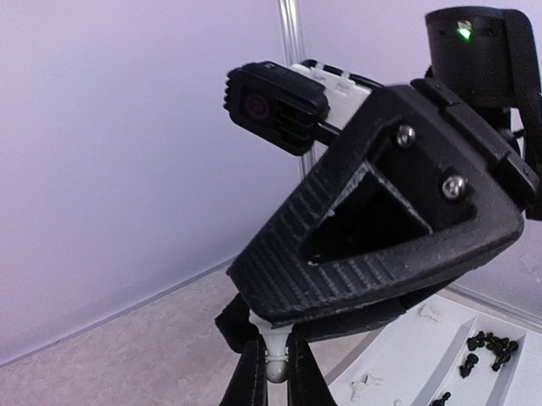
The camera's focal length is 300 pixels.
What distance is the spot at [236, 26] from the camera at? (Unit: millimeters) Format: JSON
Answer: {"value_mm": 512}
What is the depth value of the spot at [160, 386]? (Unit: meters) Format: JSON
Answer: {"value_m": 0.33}
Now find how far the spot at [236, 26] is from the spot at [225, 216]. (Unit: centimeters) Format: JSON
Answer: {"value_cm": 39}
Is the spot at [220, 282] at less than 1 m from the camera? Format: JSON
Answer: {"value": true}
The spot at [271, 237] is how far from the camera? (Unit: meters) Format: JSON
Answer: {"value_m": 0.07}
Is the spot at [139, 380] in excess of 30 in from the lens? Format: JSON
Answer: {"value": false}
